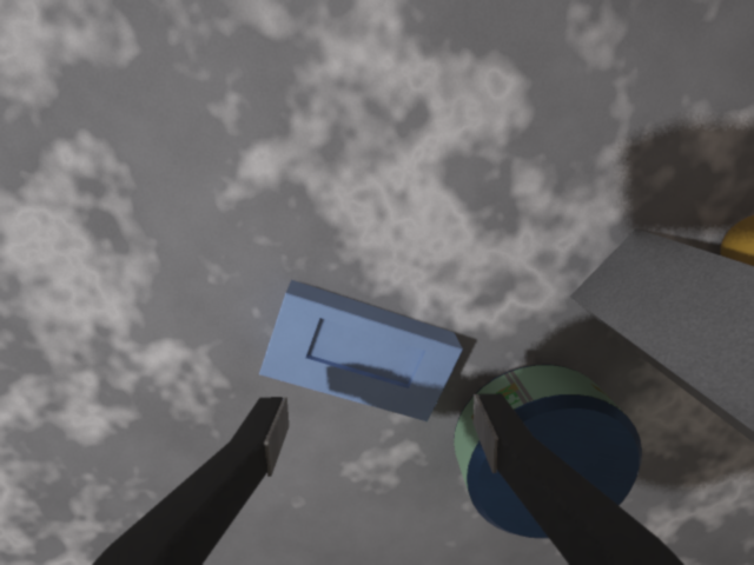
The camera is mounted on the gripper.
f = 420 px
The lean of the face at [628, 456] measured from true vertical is 90 degrees.
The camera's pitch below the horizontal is 71 degrees.
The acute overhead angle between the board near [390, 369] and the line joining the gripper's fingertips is 22 degrees.
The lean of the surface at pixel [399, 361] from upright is 90 degrees.
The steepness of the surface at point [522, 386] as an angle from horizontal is 90 degrees.
